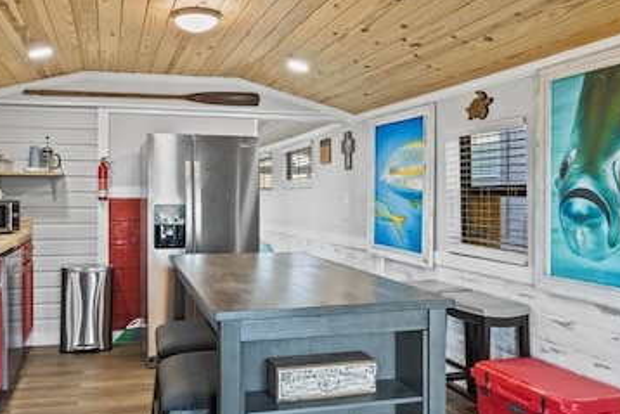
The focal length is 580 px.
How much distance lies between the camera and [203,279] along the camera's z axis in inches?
92.8

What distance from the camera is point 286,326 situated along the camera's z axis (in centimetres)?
183

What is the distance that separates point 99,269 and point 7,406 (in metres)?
1.48

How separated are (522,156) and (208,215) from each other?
7.76ft

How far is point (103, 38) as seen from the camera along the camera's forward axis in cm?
372

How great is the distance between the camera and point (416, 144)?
468cm

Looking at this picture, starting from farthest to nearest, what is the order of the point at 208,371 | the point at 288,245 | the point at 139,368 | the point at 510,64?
the point at 288,245, the point at 139,368, the point at 510,64, the point at 208,371

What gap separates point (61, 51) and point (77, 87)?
1011mm

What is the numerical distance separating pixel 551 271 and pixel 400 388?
1658 mm

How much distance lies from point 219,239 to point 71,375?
1519 millimetres

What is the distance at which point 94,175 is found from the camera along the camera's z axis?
16.3 feet

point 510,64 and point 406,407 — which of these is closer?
point 406,407

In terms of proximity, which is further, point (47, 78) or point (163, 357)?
point (47, 78)

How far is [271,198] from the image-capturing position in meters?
9.02

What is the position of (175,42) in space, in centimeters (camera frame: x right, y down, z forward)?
(-93, -113, 389)

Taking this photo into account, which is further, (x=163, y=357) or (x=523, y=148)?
(x=523, y=148)

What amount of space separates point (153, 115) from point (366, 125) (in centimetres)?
199

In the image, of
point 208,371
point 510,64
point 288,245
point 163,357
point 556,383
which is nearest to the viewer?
point 208,371

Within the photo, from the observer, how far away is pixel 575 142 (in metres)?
3.18

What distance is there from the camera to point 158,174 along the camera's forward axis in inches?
179

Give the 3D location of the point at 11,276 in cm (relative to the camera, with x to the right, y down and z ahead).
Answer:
(-204, 47, 372)

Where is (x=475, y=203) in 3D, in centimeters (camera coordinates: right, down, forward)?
(111, -2, 405)

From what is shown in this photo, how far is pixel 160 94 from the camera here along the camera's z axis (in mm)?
5113
